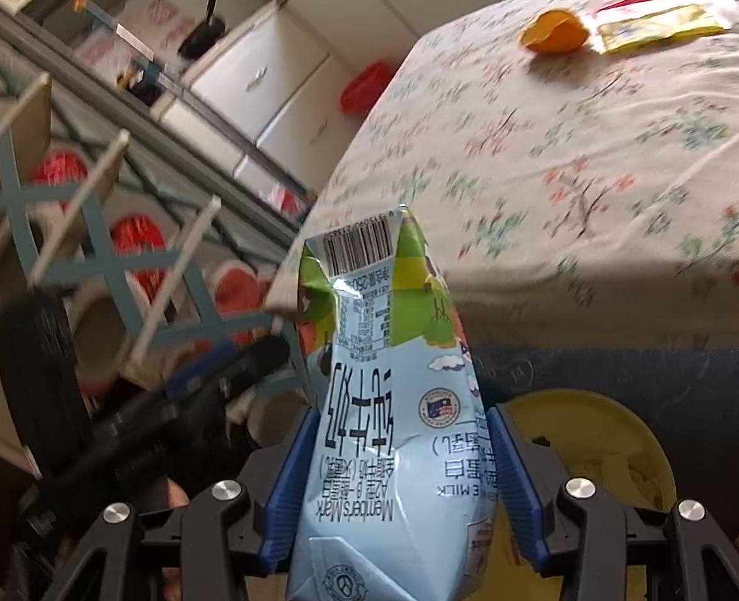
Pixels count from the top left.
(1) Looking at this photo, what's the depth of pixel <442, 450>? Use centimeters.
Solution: I'd estimate 9.6 cm.
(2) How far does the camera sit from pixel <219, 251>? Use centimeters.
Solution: Looks like 62.8 cm.
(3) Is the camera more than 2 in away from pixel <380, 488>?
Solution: Yes
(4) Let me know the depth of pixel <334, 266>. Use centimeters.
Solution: Somewhere near 13.6 cm.
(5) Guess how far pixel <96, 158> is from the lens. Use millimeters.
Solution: Looks like 448 mm.
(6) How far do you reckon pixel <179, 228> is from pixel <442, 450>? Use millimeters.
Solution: 641 mm or so.
